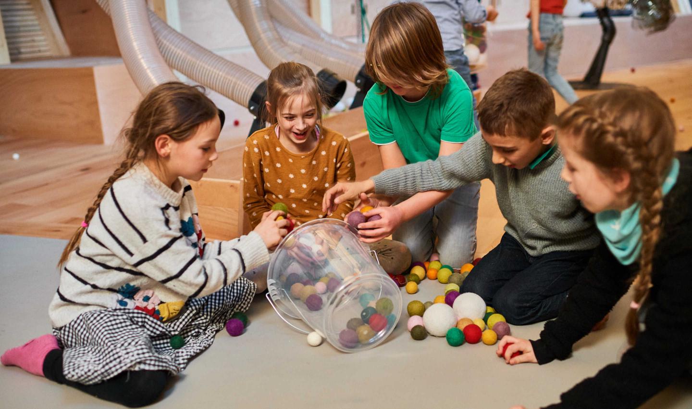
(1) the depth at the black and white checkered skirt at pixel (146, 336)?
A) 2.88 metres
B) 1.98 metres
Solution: B
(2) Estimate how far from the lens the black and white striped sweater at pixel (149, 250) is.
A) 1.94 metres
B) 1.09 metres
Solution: A
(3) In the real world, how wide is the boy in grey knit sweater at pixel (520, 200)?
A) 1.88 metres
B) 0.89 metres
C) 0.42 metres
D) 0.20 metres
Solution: C
